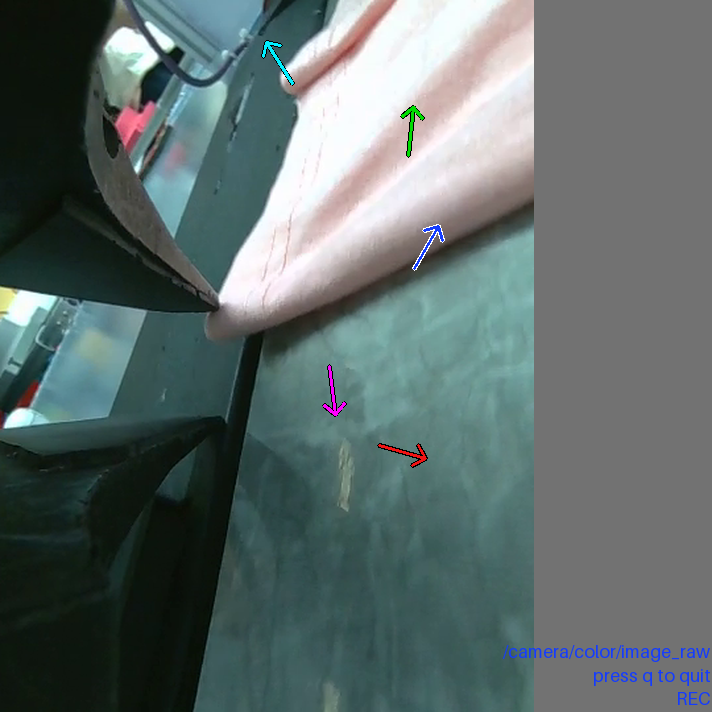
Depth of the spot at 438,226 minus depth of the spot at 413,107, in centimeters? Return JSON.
{"result_cm": -2.7}
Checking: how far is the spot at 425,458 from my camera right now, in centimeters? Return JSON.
{"result_cm": 7.4}
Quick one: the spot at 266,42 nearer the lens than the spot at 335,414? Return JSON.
{"result": false}
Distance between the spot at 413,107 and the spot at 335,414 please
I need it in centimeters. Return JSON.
{"result_cm": 7.5}
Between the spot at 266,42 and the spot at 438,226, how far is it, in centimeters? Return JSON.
{"result_cm": 36.3}
